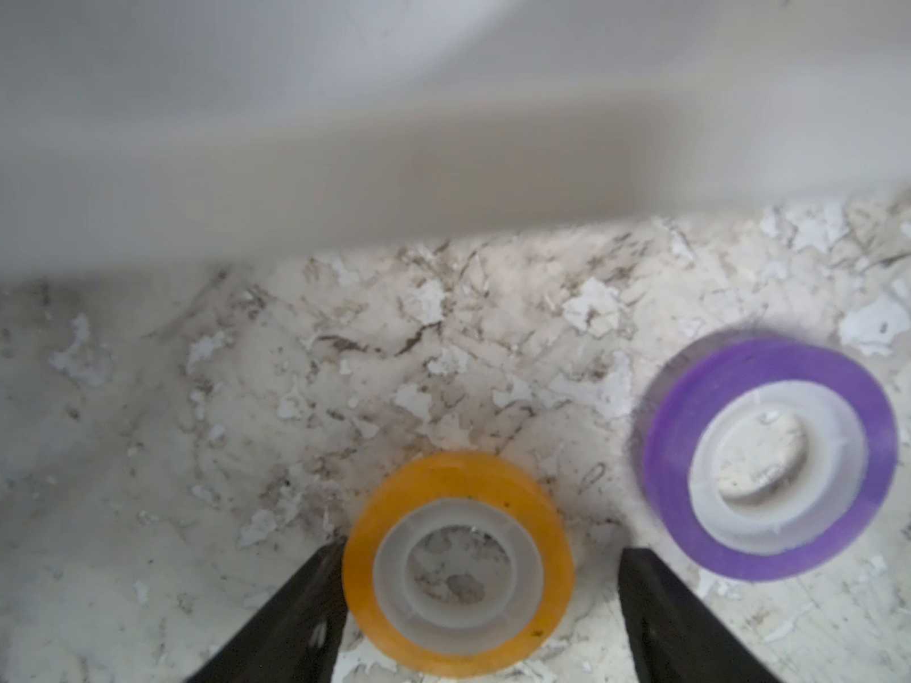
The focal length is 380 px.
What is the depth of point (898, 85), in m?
0.077
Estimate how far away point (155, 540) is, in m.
0.094
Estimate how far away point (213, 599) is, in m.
0.098
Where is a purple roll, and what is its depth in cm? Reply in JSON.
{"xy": [756, 363], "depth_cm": 8.1}
